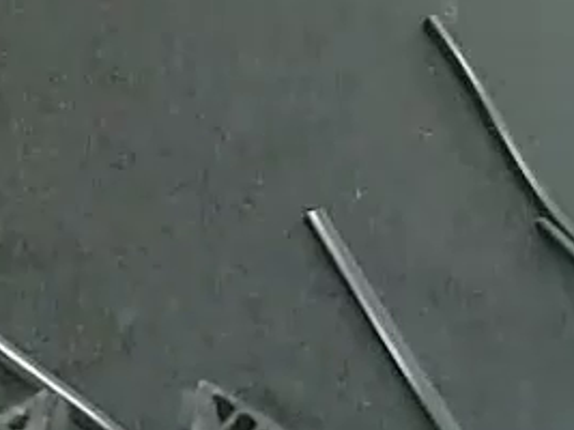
**Question:** What distance separates the surface at (x=521, y=136) from the surface at (x=364, y=147)?
(A) 17 mm
(B) 55 mm
(C) 37 mm
(D) 25 mm
**Answer:** (B)

**Question:** Along the viewing direction, how far away is the surface at (x=364, y=147)?
(A) 96 mm
(B) 258 mm
(C) 425 mm
(D) 157 mm
**Answer:** (B)

**Question:** How far is the surface at (x=22, y=295) away from the surface at (x=108, y=188)?
(A) 21 mm
(B) 35 mm
**Answer:** (B)

**Question:** Camera distance of the surface at (x=22, y=295)?
(A) 119 mm
(B) 190 mm
**Answer:** (B)

**Question:** Depth to the surface at (x=108, y=188), please.
(A) 106 mm
(B) 213 mm
(C) 428 mm
(D) 53 mm
**Answer:** (B)

**Question:** Work out how far the surface at (x=570, y=293) is from the camera's viewpoint.
(A) 271 mm
(B) 187 mm
**Answer:** (A)

**Question:** Need the farther of the surface at (x=521, y=136) and the surface at (x=340, y=420) from the camera.
(A) the surface at (x=521, y=136)
(B) the surface at (x=340, y=420)
**Answer:** (A)

